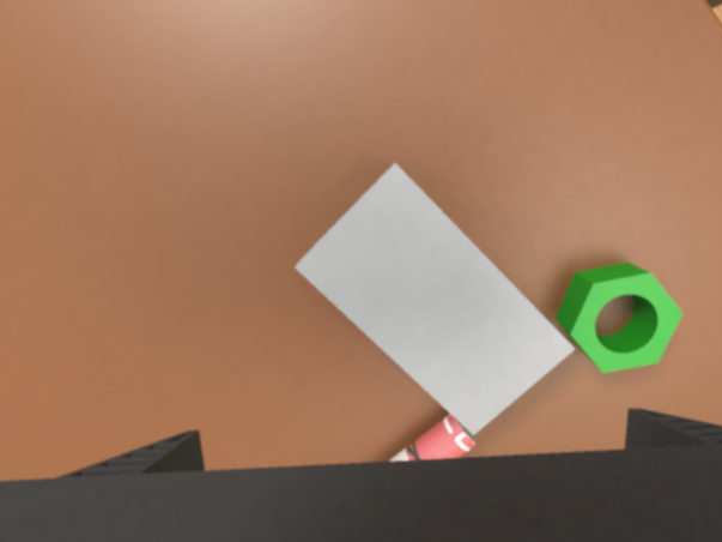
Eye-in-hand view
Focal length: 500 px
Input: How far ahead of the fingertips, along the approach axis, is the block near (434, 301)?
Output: 5.2 centimetres.
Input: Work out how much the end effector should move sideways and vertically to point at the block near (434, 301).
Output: 1.0 centimetres right / 1.9 centimetres up.
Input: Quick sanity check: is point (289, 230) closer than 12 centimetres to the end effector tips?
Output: Yep.
